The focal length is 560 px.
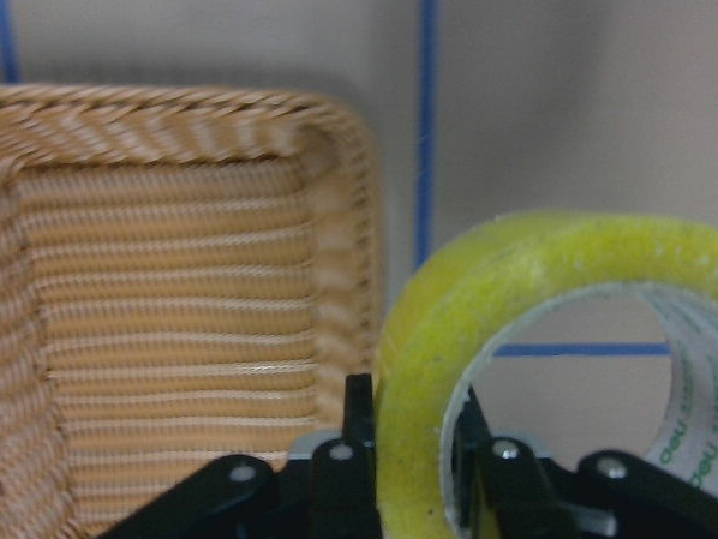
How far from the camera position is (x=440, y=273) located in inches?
5.53

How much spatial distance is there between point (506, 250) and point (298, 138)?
0.21 metres

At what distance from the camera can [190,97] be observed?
277 mm

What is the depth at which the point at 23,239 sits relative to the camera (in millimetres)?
331

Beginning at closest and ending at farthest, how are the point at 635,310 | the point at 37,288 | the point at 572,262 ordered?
the point at 572,262 < the point at 37,288 < the point at 635,310

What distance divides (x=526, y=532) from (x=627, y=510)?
1.16 inches

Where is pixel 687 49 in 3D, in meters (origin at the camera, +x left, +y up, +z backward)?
(-0.202, 0.135, -0.338)

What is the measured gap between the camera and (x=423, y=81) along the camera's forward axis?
330mm

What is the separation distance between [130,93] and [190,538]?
237 mm

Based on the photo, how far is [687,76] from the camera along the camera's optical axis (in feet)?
1.12

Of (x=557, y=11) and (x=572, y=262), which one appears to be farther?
(x=557, y=11)

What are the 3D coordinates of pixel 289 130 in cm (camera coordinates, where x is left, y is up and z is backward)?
(3.8, 7.7, -30.9)

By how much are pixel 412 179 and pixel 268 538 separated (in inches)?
10.46

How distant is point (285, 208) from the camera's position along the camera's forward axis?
333 mm

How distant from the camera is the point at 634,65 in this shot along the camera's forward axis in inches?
13.34

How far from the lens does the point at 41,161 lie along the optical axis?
12.47 inches

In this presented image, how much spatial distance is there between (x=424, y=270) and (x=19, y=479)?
1.084 feet

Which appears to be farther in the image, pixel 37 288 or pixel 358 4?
pixel 37 288

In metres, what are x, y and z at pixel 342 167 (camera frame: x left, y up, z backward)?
(0.009, 0.058, -0.314)

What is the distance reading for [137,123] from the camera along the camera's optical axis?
0.29 metres

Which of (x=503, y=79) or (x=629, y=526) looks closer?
(x=629, y=526)

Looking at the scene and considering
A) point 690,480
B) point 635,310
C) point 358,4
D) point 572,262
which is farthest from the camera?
point 635,310

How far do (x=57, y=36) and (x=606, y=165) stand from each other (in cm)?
33.6
